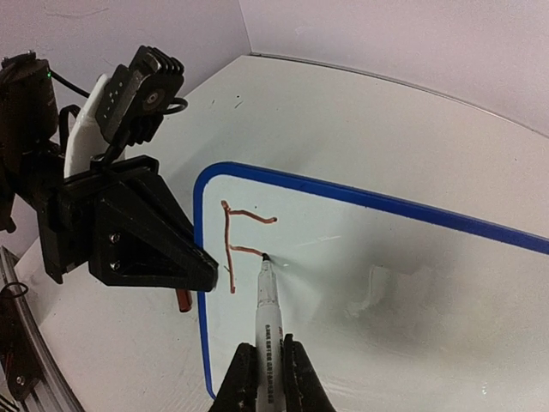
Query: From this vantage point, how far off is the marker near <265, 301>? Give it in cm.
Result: Looks like 11.1 cm.
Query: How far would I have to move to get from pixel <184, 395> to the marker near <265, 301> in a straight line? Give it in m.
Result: ~0.220 m
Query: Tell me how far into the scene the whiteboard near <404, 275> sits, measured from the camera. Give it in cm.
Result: The depth is 11.5 cm.
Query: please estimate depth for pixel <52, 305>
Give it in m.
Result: 0.339 m, roughly.
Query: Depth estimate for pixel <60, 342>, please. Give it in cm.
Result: It's 30.0 cm away.
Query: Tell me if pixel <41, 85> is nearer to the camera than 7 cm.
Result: nope
